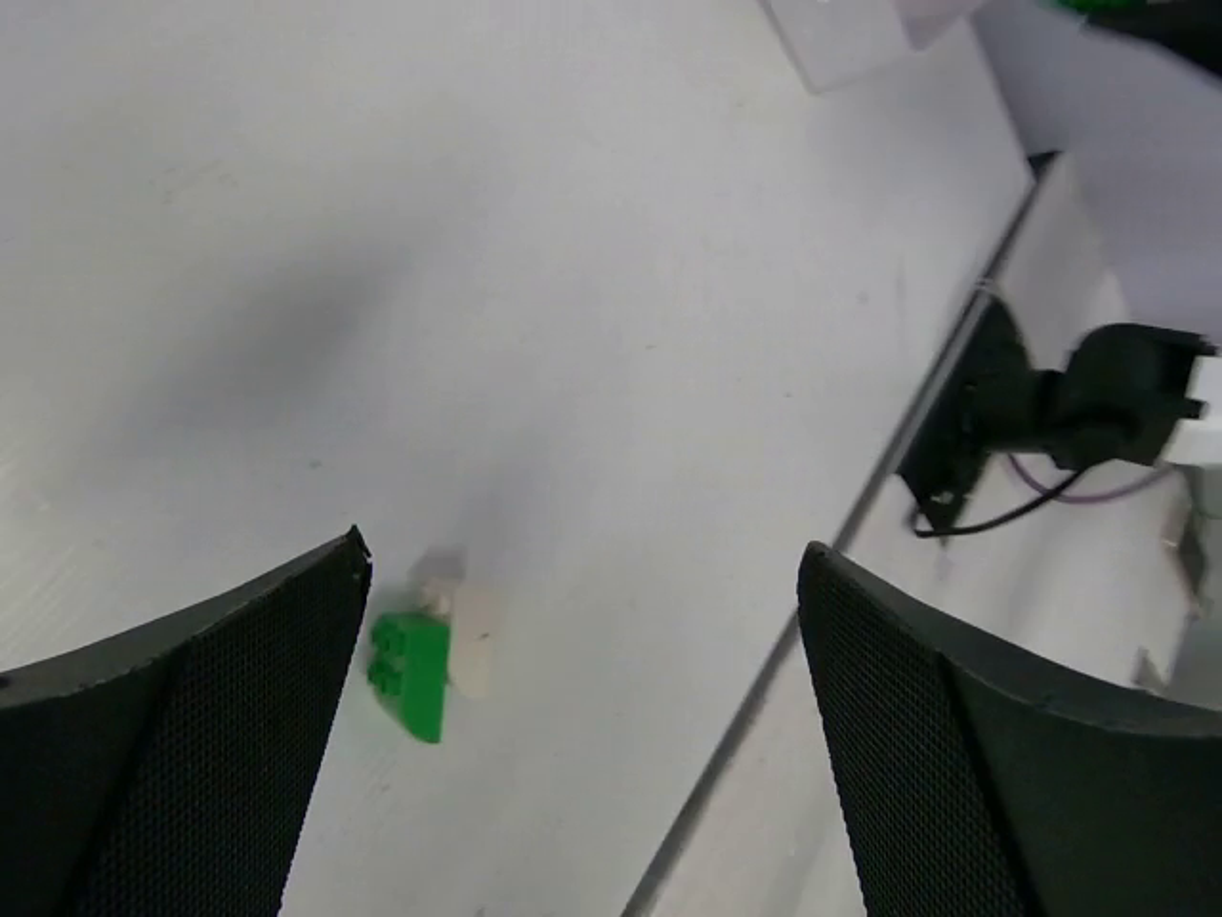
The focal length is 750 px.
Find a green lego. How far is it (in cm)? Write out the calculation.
Position in the image: (409, 663)
Edge pixels: (402, 722), (412, 612)
Size in pixels = sqrt((412 - 402)^2 + (722 - 612)^2) = 110 px
Real size: about 4.4 cm
Distance = focal length * real size / size in pixels = 750 * 4.4 / 110 = 30.0 cm
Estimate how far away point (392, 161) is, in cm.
31.6
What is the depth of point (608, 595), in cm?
38.8
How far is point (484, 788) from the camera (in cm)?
34.8
